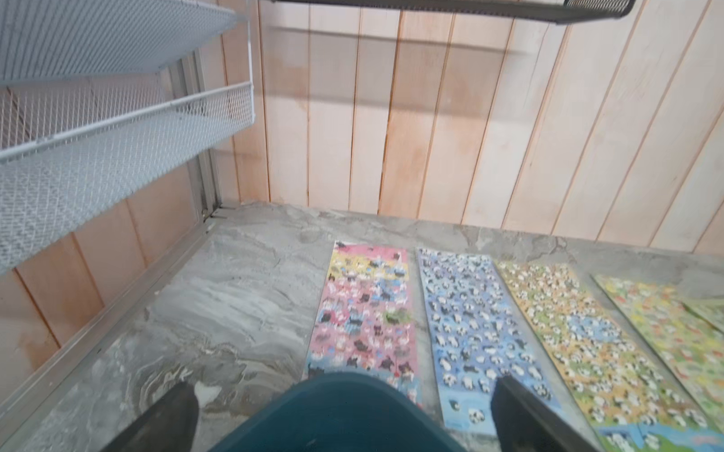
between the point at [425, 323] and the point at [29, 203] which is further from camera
The point at [425, 323]

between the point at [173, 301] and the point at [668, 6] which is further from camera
The point at [668, 6]

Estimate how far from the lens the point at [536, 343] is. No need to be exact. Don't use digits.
Thirty centimetres

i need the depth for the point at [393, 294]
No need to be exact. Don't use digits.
Thirty-three centimetres

